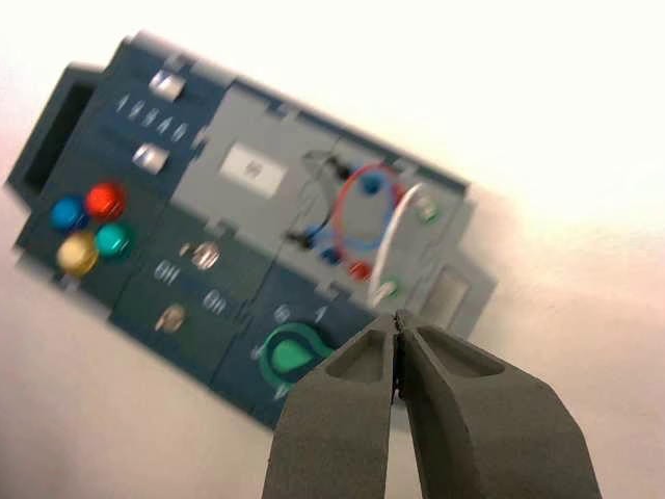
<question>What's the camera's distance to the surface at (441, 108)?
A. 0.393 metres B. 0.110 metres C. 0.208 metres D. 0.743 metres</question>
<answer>A. 0.393 metres</answer>
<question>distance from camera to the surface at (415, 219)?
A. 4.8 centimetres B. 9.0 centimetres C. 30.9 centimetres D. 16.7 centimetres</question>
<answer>C. 30.9 centimetres</answer>
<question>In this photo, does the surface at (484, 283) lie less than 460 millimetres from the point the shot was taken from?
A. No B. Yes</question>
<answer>B. Yes</answer>
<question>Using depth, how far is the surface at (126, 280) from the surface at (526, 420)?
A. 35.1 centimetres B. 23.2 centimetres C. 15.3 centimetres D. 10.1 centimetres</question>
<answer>A. 35.1 centimetres</answer>
